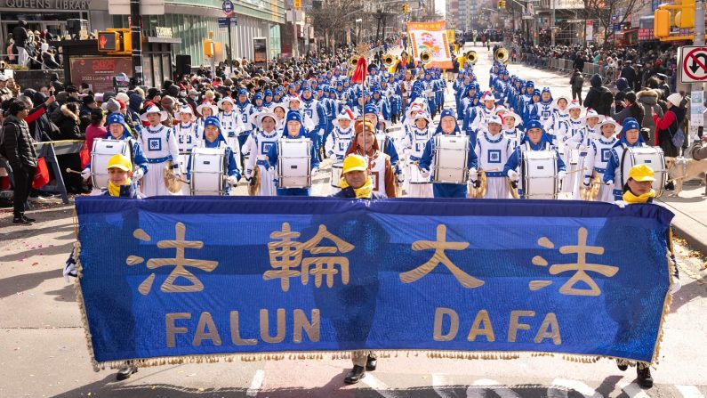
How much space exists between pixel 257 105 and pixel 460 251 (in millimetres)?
14509

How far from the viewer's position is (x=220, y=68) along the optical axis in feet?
120

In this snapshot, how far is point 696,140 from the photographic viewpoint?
15.5 m

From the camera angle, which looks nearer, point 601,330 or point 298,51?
point 601,330

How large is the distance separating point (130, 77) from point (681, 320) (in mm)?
17149

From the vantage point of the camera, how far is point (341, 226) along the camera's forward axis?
6871 millimetres

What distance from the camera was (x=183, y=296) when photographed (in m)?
6.86

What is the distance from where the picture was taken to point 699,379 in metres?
7.28

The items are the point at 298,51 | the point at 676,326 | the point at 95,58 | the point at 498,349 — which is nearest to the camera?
the point at 498,349

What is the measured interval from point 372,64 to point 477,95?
1684cm

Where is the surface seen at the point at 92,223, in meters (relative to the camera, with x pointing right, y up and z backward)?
(-1.95, -0.19, -6.87)

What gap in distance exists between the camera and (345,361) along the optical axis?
25.7 feet

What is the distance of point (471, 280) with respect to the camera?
6.82 m

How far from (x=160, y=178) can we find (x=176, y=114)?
3.31 metres

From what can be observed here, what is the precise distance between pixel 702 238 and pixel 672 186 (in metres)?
1.00

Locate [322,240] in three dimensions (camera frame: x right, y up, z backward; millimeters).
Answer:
(-232, -312, -6883)

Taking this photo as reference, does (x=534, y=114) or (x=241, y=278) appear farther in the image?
(x=534, y=114)

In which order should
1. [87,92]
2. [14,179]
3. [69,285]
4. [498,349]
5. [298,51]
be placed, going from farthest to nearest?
[298,51] → [87,92] → [14,179] → [69,285] → [498,349]

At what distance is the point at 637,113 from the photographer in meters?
16.9

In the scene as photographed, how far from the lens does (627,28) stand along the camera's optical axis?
6731 cm

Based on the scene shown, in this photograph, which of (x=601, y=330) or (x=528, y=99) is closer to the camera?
(x=601, y=330)

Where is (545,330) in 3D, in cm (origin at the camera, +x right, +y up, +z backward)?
(141, -97, -679)

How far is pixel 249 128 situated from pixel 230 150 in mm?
8345
